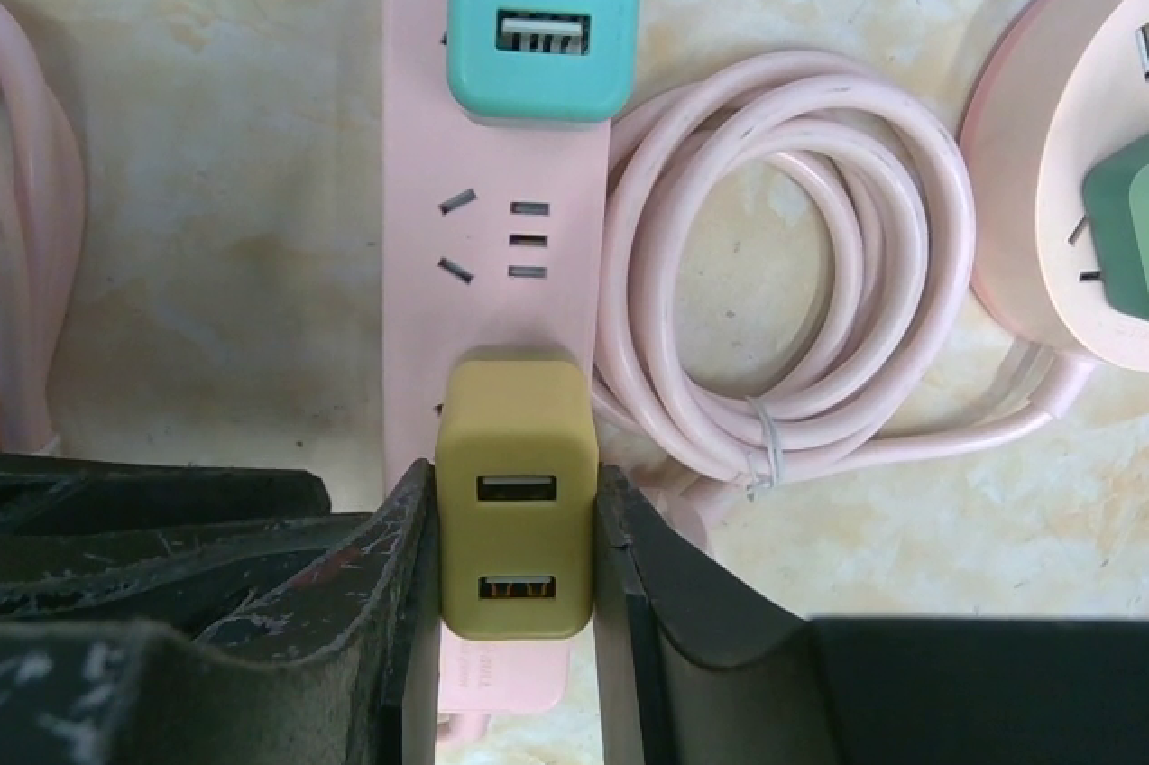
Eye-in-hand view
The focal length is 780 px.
Imagine wiping the image blank with a sideways stroke beginning at the left border. Does the round pink socket vanish ahead of the centre point?
no
Would it be wrong to deny that the teal plug at column 543, row 20 is to the left of the round pink socket, from the camera's perspective?
yes
If a ripple spread out evenly in all directions from the camera, which object would it pass first, the teal plug at column 543, row 20 or the round pink socket?
the teal plug
If the pink power strip were perfectly sharp in this shot, would any blur on the teal plug at column 543, row 20 come from it being in front of the focus or behind the focus?
in front of the focus
In a camera frame with z pointing forward, is the z-offset from the round pink socket to the olive-yellow USB plug at column 513, row 426 positive or negative?
negative
